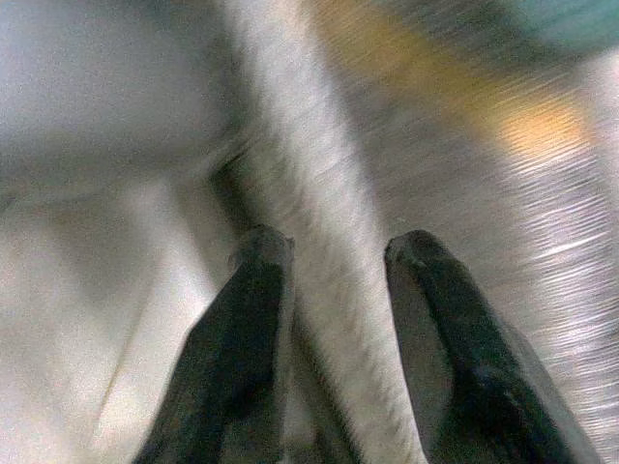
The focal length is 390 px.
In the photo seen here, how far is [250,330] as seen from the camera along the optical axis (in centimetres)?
6.5

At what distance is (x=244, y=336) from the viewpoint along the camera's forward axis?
0.064 m

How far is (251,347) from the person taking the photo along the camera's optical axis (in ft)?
0.206

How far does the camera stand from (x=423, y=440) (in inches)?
2.98

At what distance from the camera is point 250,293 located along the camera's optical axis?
71mm

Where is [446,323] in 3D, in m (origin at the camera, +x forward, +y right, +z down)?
(0.065, 0.022, 0.015)

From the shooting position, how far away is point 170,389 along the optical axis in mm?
61

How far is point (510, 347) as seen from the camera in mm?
61

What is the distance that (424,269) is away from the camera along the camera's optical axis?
0.076 meters

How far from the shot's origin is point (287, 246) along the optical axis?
3.83 inches
